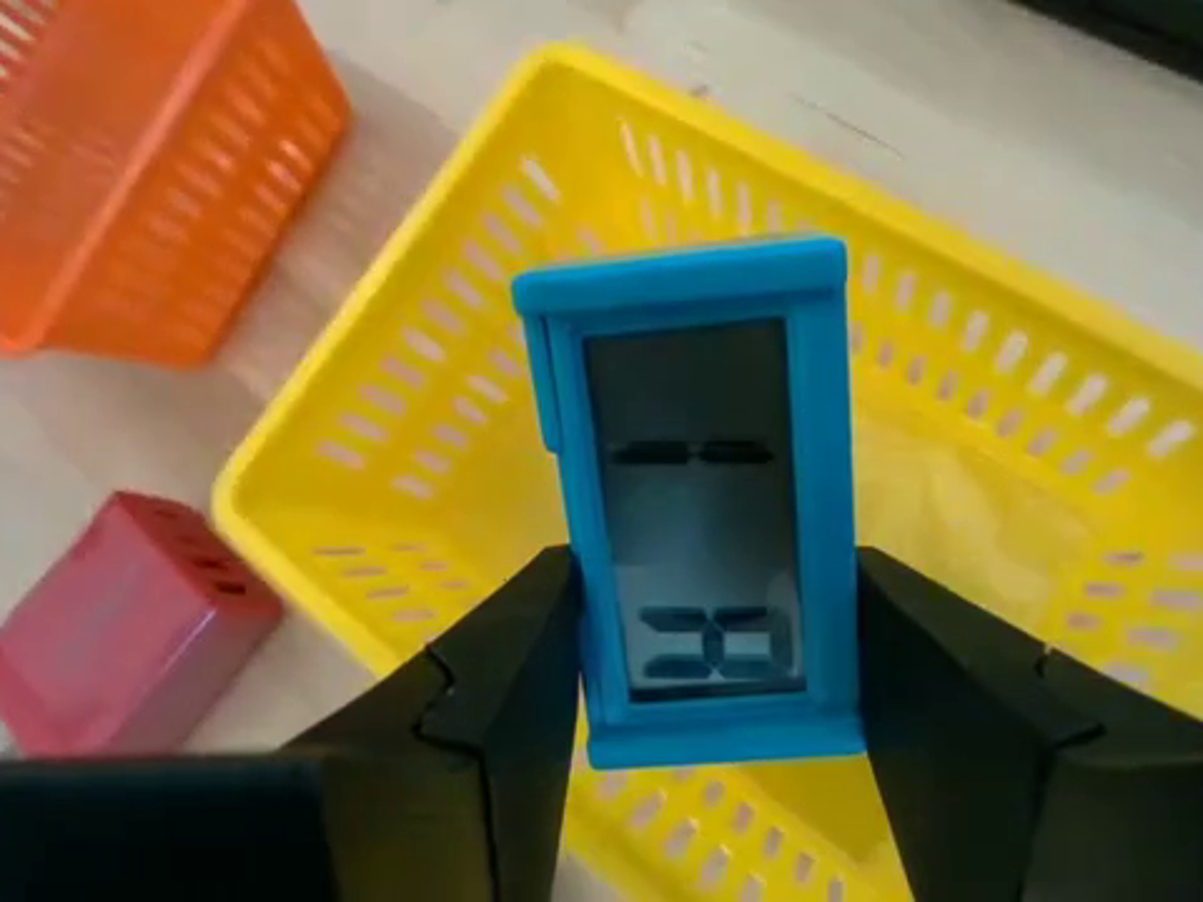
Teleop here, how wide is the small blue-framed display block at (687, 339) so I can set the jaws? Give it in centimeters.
3.2 cm.
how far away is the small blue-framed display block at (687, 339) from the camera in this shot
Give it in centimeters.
8.8 cm.
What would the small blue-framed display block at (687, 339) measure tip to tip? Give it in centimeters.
6.0 cm.
